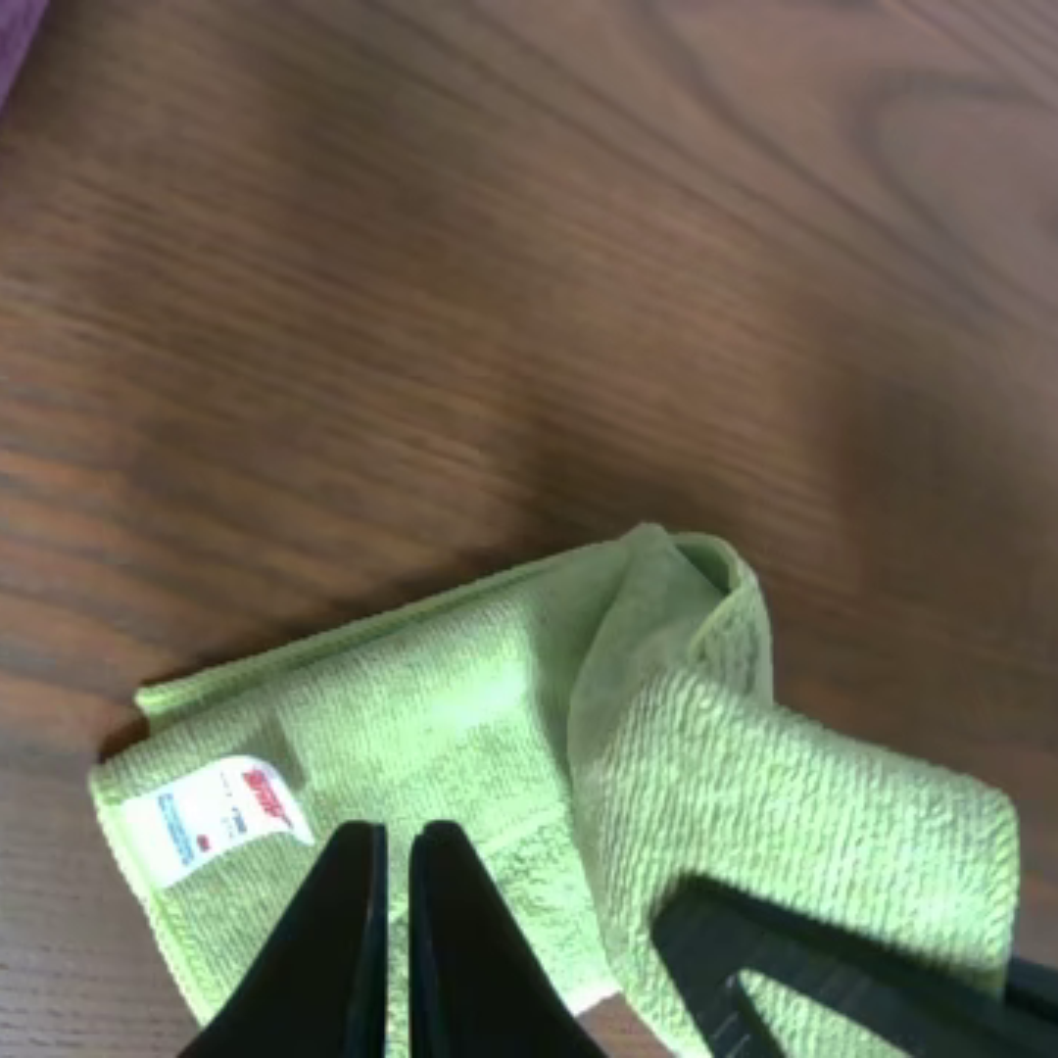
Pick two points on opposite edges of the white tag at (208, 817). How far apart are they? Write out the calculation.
Physical span ~ 3.7 cm
Edges: (130, 842), (290, 793)
Apparent span = sqrt((290 - 130)**2 + (842 - 793)**2) = 167 px
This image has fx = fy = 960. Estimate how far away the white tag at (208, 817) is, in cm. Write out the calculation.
Depth = focal length * physical span / apparent span = 960 * 3.7 / 167 = 21.3 cm
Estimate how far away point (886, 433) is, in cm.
31.5
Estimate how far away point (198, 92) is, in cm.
23.3
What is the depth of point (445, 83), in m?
0.258
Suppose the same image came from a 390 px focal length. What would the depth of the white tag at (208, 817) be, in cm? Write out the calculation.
Depth = focal length * physical span / apparent span = 390 * 3.7 / 167 = 8.6 cm
